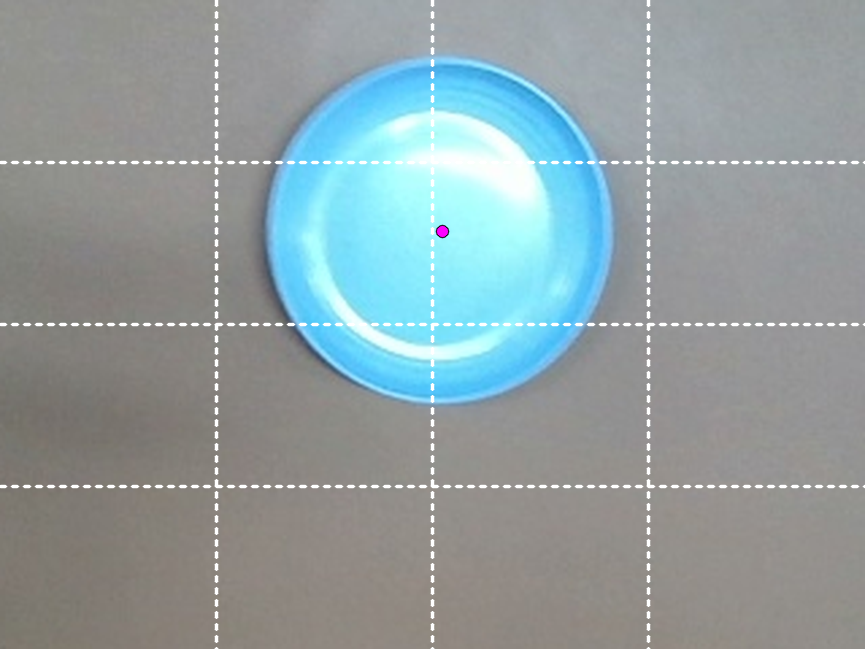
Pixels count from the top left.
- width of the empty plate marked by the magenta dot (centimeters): 20
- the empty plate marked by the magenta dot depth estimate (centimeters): 62
